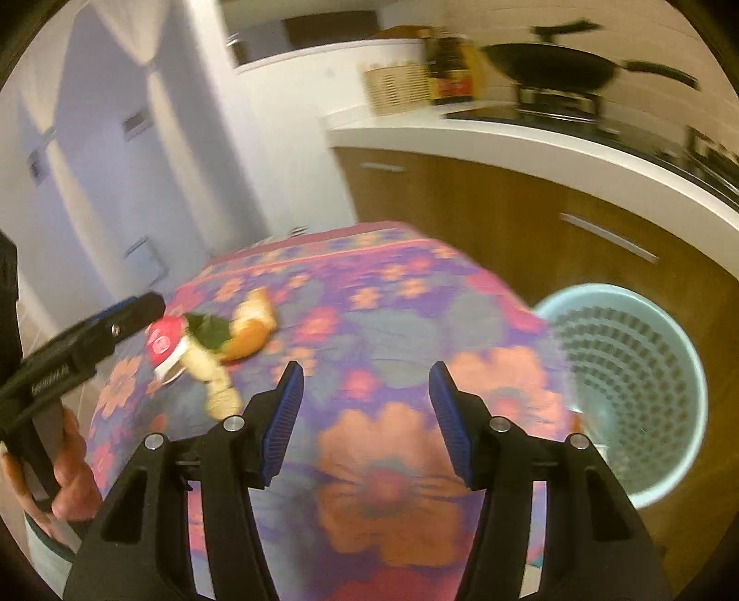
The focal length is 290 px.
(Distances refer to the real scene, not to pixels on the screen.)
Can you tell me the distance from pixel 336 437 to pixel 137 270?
221.9 centimetres

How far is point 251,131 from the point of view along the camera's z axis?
562 millimetres

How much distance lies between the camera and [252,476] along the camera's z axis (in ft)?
0.204

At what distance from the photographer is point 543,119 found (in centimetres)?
36.4

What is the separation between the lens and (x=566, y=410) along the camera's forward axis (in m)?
0.164

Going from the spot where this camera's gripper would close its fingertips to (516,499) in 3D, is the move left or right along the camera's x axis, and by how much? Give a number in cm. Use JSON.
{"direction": "right", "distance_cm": 3.3}

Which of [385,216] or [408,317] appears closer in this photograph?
[408,317]

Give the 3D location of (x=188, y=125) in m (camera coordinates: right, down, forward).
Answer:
(-0.609, -0.594, 0.686)

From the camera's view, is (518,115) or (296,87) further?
(296,87)

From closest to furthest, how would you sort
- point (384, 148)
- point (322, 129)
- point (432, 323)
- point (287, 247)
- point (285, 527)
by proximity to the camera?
point (285, 527)
point (432, 323)
point (287, 247)
point (384, 148)
point (322, 129)

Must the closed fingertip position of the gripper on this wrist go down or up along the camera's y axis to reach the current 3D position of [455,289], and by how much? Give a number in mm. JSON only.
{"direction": "up", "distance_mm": 47}

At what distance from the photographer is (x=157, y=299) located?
0.137 meters

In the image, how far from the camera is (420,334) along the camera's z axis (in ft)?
0.783

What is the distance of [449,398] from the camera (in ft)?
0.306

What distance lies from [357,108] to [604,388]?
34.49 inches

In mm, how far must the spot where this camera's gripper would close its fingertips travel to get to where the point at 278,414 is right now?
54

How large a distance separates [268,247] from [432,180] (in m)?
0.320

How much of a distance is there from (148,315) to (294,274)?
0.236 metres

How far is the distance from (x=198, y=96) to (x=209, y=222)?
479 mm

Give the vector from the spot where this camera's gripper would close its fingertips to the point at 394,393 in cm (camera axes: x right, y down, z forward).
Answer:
(1.9, 3.3, 7.5)

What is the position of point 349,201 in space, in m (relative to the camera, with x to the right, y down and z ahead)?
(-0.055, -0.299, 0.824)

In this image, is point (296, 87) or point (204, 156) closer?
point (296, 87)

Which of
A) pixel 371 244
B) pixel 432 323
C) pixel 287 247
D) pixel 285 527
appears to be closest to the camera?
pixel 285 527

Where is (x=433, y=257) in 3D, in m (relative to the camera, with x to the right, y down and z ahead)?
(0.072, -0.048, 0.309)

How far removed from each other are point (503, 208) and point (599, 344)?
0.258 m

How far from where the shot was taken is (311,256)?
38.2 cm

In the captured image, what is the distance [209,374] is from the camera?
0.833ft
